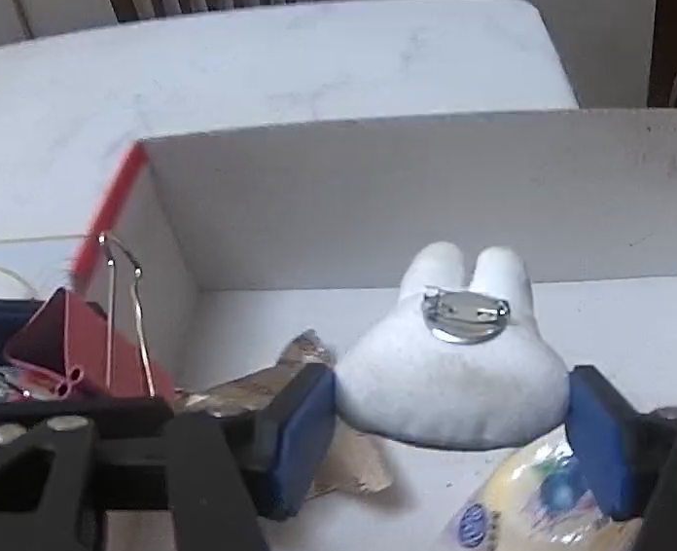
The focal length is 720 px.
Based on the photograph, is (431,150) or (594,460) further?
(431,150)

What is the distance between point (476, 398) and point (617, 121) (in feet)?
0.651

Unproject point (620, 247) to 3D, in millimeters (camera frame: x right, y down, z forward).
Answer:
(139, -13, 339)

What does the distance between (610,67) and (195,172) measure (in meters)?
1.224

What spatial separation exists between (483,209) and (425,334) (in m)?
0.202

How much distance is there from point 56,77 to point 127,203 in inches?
15.19

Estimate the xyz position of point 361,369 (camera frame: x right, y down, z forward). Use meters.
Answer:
(0.004, 0.019, 0.145)

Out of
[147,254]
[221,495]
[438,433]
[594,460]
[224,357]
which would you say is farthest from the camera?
[224,357]

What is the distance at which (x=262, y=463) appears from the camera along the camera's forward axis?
0.103 metres

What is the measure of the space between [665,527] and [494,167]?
265 millimetres

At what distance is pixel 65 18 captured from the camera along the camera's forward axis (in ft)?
4.522

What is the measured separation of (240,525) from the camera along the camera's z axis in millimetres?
74

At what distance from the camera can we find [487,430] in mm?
136

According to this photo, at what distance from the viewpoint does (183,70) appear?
594 millimetres

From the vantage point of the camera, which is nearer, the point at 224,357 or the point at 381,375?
the point at 381,375

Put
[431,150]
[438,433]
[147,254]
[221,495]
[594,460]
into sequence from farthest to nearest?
[147,254] → [431,150] → [438,433] → [594,460] → [221,495]

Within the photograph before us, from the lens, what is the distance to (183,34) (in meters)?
0.642

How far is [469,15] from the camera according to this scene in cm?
57.4

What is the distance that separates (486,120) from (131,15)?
1.187m

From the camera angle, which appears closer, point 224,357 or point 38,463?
point 38,463

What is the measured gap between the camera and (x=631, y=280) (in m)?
0.353

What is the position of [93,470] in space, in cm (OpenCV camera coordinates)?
(-3.3, 2.6, 9.0)

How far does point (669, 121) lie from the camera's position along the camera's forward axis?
0.926 ft
